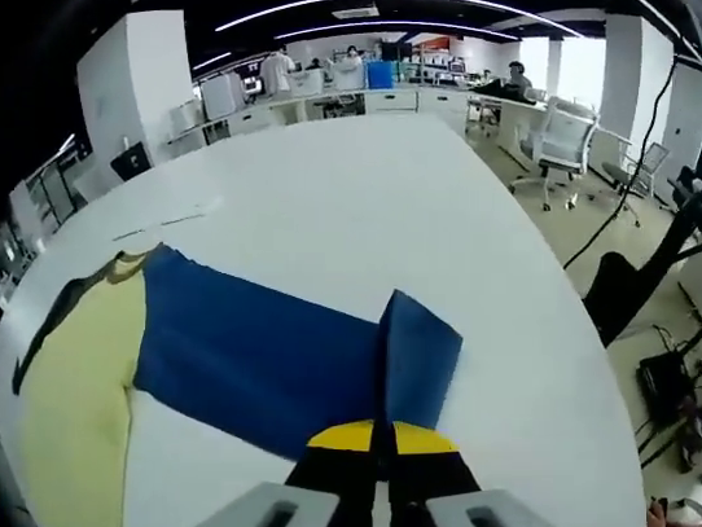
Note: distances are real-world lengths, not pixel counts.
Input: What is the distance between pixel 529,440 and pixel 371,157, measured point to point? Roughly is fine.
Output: roughly 48 centimeters
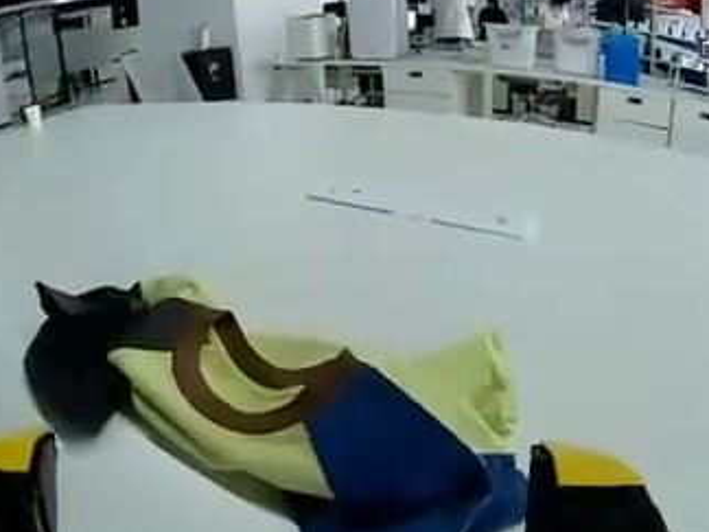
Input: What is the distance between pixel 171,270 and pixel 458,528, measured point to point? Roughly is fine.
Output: roughly 37 centimeters
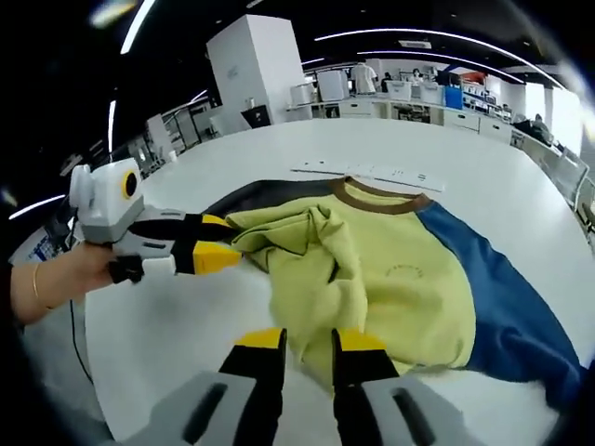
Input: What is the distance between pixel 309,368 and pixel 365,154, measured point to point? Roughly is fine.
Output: roughly 40 centimeters
